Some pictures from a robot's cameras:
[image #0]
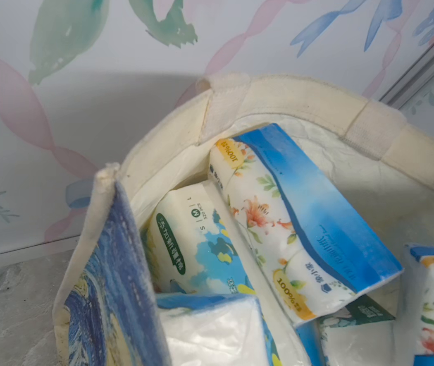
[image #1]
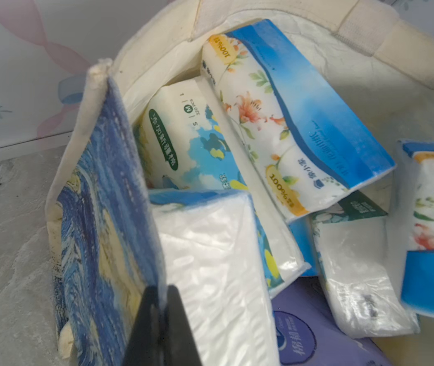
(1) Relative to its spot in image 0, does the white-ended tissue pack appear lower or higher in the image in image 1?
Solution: Higher.
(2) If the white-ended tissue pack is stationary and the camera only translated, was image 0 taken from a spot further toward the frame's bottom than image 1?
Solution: No.
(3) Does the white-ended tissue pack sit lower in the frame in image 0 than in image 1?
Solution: Yes.
